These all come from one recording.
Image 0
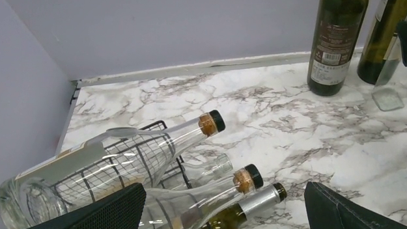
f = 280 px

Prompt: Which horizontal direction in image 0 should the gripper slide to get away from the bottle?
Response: left

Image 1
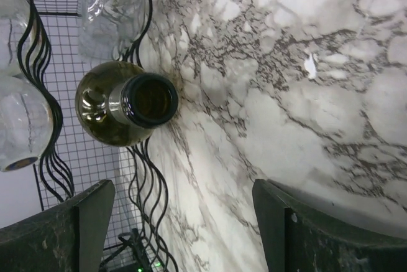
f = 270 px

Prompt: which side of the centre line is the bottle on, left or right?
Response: left

